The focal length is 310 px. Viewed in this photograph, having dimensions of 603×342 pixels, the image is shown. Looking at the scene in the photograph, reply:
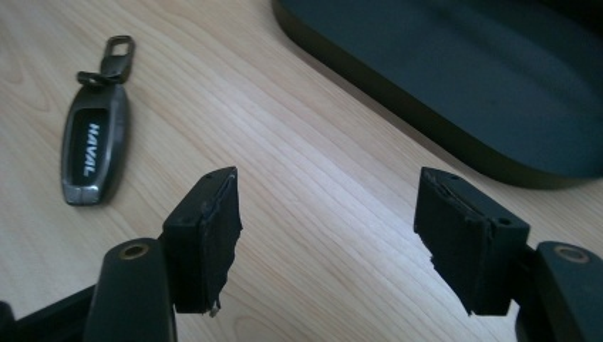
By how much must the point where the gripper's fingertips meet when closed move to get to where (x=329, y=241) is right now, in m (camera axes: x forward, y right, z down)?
(0.080, 0.009, 0.037)

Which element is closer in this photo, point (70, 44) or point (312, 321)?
point (312, 321)

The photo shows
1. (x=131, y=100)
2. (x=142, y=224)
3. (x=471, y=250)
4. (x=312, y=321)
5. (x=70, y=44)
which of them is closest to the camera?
(x=471, y=250)

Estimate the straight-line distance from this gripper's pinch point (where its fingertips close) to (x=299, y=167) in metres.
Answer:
0.097

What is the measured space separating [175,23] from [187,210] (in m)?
0.237

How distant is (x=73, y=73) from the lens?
9.59 inches

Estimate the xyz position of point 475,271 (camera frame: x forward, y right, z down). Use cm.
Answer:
(6.8, 3.9, 2.2)

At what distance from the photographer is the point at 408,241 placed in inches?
7.46

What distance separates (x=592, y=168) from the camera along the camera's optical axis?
19.5 centimetres

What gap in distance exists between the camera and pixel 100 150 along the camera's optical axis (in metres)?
0.202

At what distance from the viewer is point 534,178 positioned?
180 millimetres

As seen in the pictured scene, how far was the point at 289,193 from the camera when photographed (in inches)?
8.00

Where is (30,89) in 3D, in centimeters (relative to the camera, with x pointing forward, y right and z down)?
(24.1, -21.2, -6.4)

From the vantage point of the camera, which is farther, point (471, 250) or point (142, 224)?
point (142, 224)

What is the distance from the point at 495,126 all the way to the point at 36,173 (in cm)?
32.2

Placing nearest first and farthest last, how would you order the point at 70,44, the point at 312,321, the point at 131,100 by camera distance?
1. the point at 312,321
2. the point at 131,100
3. the point at 70,44

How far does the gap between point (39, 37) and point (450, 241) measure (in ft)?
1.111

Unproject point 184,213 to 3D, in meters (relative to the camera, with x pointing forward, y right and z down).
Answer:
(0.070, -0.027, 0.010)

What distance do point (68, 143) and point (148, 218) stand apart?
0.240ft

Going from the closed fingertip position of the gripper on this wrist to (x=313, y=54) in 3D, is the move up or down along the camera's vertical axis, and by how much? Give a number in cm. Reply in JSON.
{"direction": "up", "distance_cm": 9.4}

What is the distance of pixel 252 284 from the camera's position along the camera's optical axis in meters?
0.187

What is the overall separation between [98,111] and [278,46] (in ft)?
0.446

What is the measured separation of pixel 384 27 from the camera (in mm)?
241

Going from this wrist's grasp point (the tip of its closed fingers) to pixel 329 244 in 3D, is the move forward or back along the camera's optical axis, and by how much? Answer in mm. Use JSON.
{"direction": "forward", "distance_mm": 79}

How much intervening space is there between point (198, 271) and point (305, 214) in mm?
133

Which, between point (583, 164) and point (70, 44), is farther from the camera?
point (70, 44)

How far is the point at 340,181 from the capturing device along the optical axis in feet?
0.668
